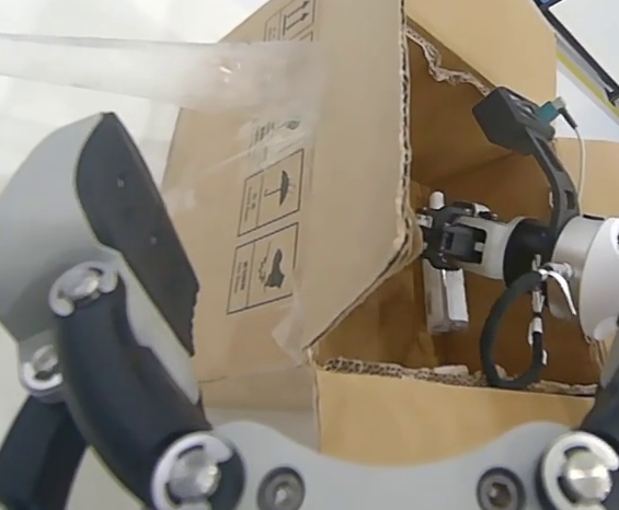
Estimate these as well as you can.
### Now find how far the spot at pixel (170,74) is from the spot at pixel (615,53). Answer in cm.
380.5

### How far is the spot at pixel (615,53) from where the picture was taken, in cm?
312.1

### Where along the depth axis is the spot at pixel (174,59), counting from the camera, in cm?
22.3

